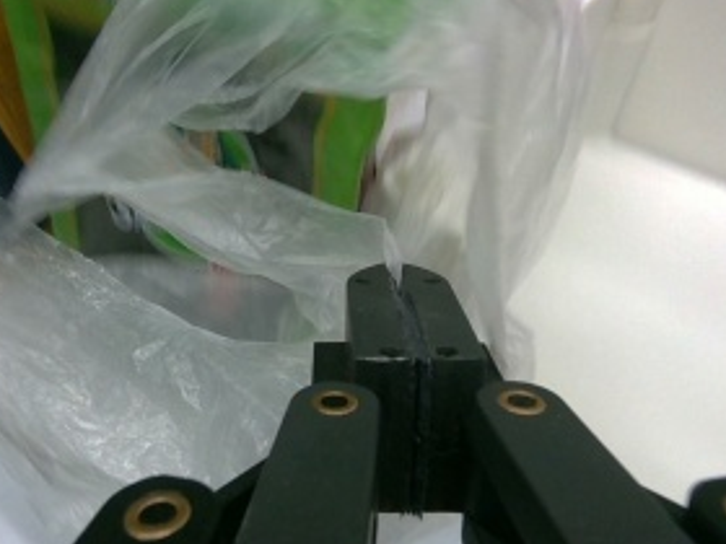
**Question:** Need depth of the point at [522, 470] from the camera.
**Answer:** 5.9 centimeters

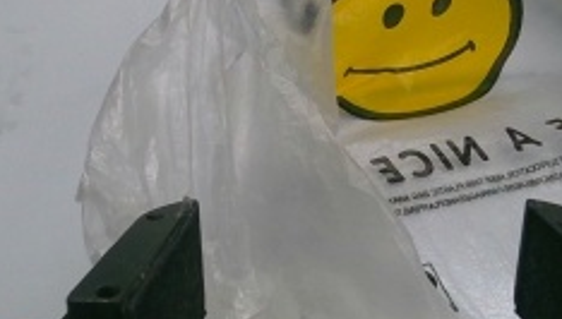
**Question:** Need depth of the point at [421, 212] from the camera.
**Answer:** 20.7 centimeters

